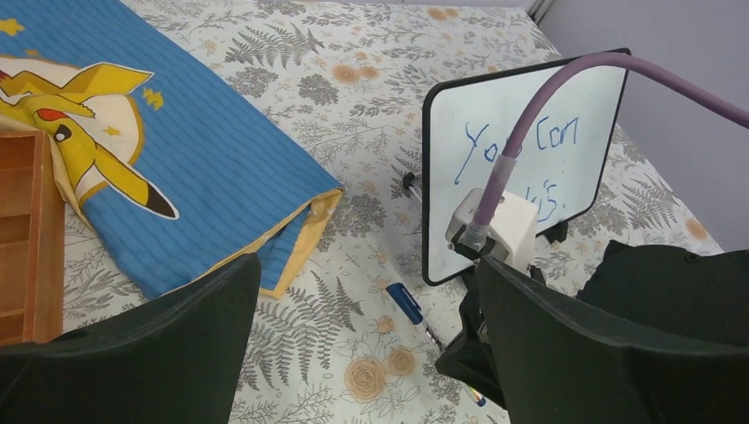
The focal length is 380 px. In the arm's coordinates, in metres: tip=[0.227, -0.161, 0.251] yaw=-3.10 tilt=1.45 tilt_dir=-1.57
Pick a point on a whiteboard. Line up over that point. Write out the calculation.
Whiteboard: pixel (474, 106)
Going straight down, the gripper lands at: (305, 374)
Error right in the image ≈ 0.110 m
Error up in the image ≈ 0.196 m
Image right, in the arm's axes = (cos(yaw), sin(yaw)) = (cos(-3.10), sin(-3.10)) = (-0.999, -0.042)
Image up, in the arm's axes = (-sin(yaw), cos(yaw)) = (0.042, -0.999)
Move = error right × image right + error up × image up = 0.110 × (-0.999, -0.042) + 0.196 × (0.042, -0.999) = (-0.102, -0.200) m
Target = tip + move = (0.227, -0.161) + (-0.102, -0.200) = (0.125, -0.361) m
Length of the move = √((-0.102)² + (-0.200)²) = 0.225 m
Lined up before moving (within 0.02 m)? 0.225 ≥ 0.02, so no
